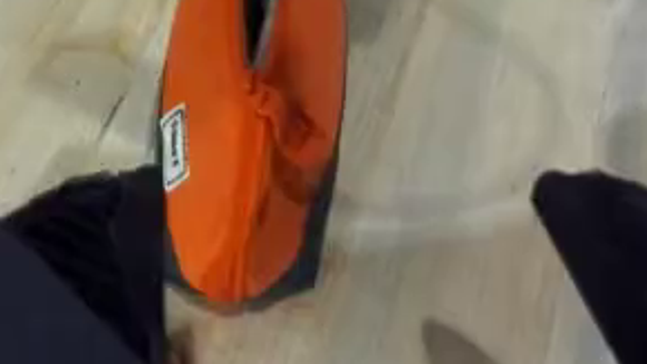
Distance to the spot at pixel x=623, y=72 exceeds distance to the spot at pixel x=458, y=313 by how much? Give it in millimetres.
65
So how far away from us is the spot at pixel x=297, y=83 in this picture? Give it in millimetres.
325
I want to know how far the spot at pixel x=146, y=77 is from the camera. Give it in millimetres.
425
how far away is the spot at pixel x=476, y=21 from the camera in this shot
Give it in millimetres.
454
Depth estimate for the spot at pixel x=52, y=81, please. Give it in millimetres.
420
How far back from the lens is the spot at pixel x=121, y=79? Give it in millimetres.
424
